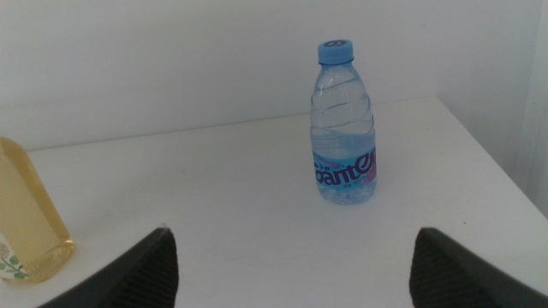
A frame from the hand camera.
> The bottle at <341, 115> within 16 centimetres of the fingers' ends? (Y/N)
N
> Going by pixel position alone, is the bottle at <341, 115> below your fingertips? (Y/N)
N
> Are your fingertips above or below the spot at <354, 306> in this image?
above
